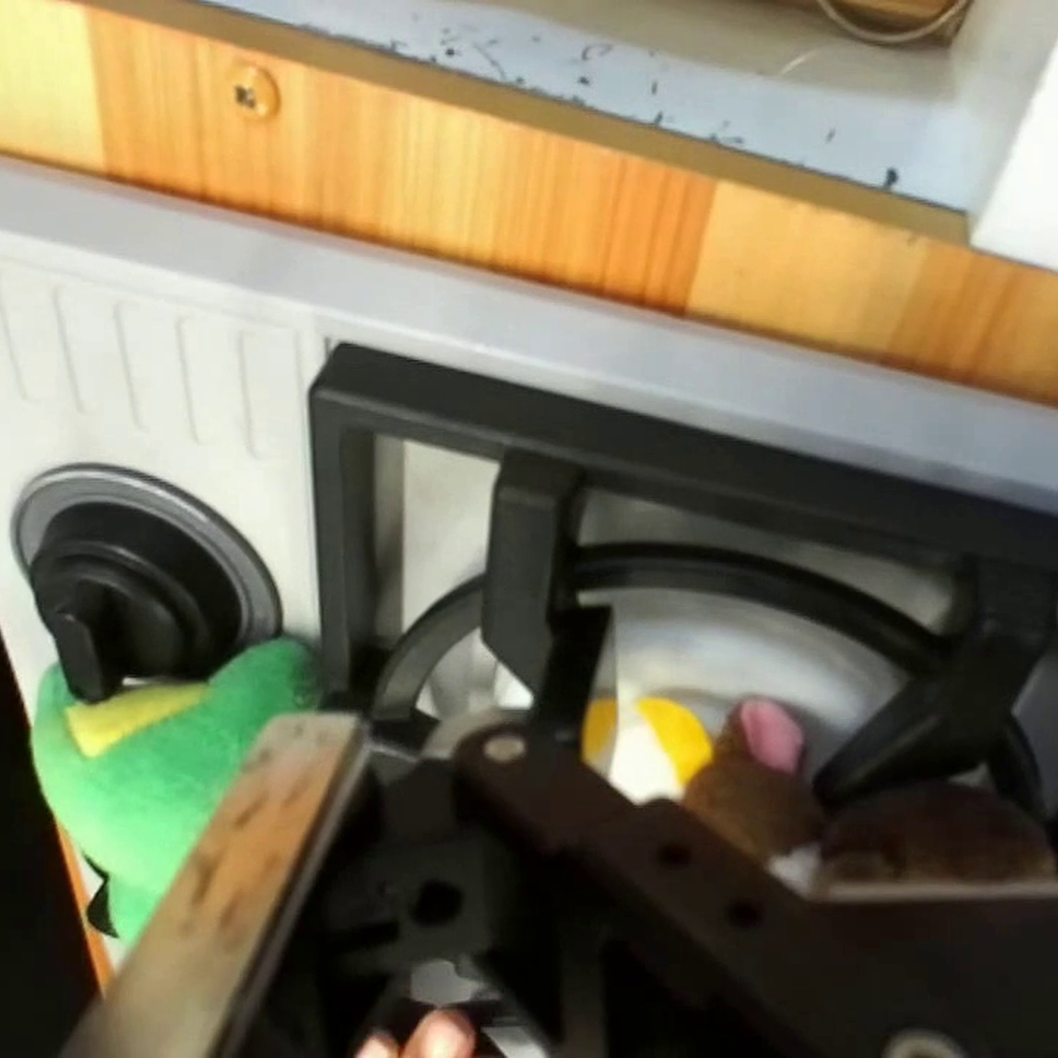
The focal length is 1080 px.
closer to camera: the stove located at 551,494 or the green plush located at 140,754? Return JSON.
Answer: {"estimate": "stove"}
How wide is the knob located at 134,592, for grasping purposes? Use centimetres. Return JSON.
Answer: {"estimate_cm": 3.1}
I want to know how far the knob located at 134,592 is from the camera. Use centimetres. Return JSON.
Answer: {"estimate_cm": 18.2}
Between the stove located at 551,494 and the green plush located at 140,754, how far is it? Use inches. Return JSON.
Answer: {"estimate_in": 3.5}
